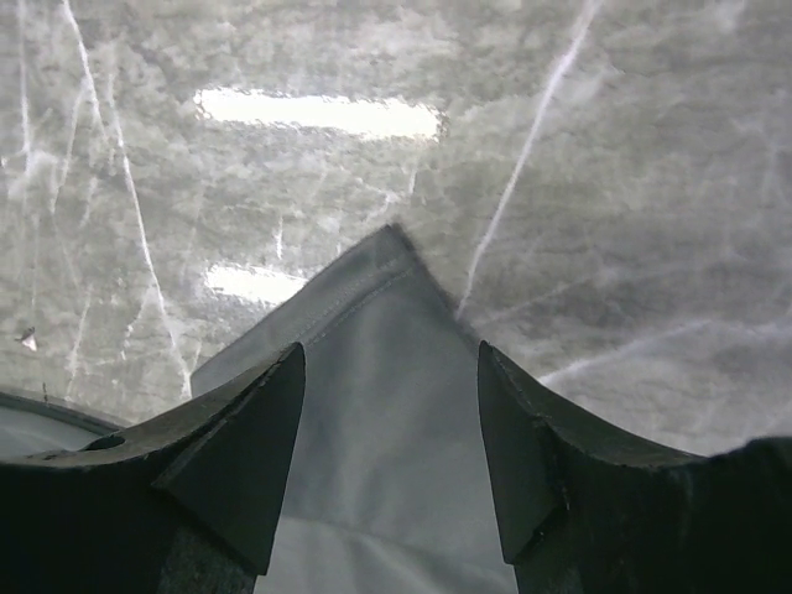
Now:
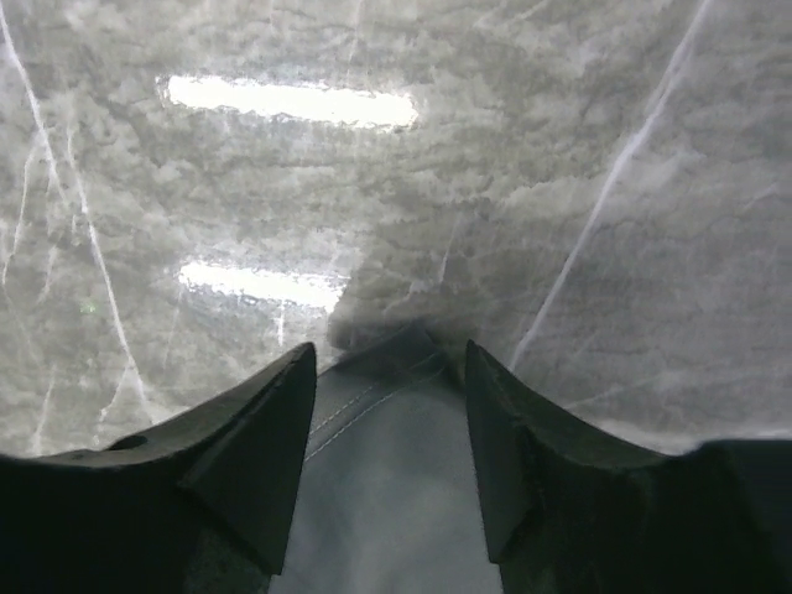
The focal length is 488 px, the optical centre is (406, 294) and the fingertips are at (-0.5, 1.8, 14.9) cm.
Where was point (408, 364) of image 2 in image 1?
[385, 268]
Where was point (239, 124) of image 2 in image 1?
[246, 63]
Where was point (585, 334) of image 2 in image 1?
[533, 236]
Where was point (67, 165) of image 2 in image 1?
[108, 105]
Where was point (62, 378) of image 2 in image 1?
[97, 297]
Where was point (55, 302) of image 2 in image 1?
[93, 227]
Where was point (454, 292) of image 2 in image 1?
[422, 202]
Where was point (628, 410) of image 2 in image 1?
[573, 306]
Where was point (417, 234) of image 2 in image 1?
[391, 151]
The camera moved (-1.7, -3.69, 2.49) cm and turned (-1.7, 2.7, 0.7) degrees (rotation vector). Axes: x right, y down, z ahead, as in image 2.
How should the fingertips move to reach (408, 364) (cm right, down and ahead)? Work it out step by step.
In image 1: (385, 268)
Lens distortion: small
Corrected for the turn = (385, 268) rotated by (1.7, -2.7, -0.7) degrees = (361, 254)
Parallax in y = 254 − 364 = -110 px
Pixels from centre = 254 − 294 = -40 px
Depth = (focal length × move down − pixels from centre × move ahead) / parallax = (488 × (-3.69) − (-40) × 2.49) / (-110) = (-1800.72 − (-99.6)) / (-110) = -1701.12 / (-110) = 15.5 cm
Right of the camera = (x − centre x) × depth / focal length = (408 − 406) × 15.5 / 488 = 0.1 cm
Down from the camera = (y − centre y) × depth / focal length = (364 − 294) × 15.5 / 488 = 2.2 cm
From the fingertips = (right, down, depth) − fingertips = (0.1, 2.2, 15.5) − (-0.5, 1.8, 14.9) = (0.6, 0.4, 0.6) cm
Would the fingertips close on that exact spot? yes
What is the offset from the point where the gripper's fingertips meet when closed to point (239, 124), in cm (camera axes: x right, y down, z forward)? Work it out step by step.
In image 1: (246, 63)
Lens distortion: small
Corrected for the turn = (246, 63) rotated by (1.7, -2.7, -0.7) degrees = (215, 43)
Parallax in y = 43 − 124 = -81 px
Pixels from centre = 43 − 294 = -251 px
Depth = (focal length × move down − pixels from centre × move ahead) / parallax = (488 × (-3.69) − (-251) × 2.49) / (-81) = (-1800.72 − (-624.99)) / (-81) = -1175.73 / (-81) = 14.5 cm
Right of the camera = (x − centre x) × depth / focal length = (239 − 406) × 14.5 / 488 = -5.0 cm
Down from the camera = (y − centre y) × depth / focal length = (124 − 294) × 14.5 / 488 = -5.1 cm
From the fingertips = (right, down, depth) − fingertips = (-5.0, -5.1, 14.5) − (-0.5, 1.8, 14.9) = (-4.5, -6.9, -0.4) cm
Would the fingertips close on that exact spot? no
